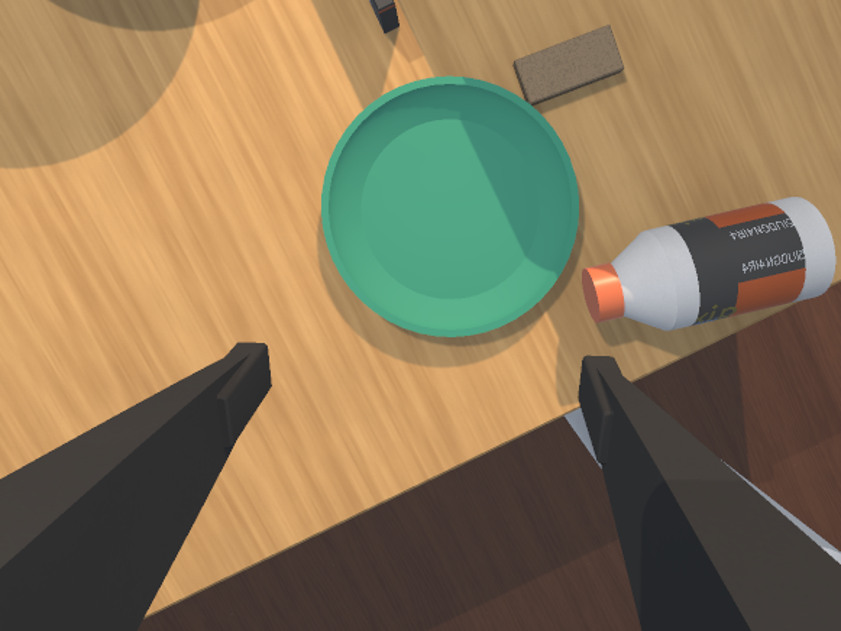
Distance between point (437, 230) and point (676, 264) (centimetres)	13
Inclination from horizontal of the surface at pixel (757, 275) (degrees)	11
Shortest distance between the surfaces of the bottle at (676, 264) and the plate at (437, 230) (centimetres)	1
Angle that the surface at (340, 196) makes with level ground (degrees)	35
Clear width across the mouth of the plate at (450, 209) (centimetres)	13
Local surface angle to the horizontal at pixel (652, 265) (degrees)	42
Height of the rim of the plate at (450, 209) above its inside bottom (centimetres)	1
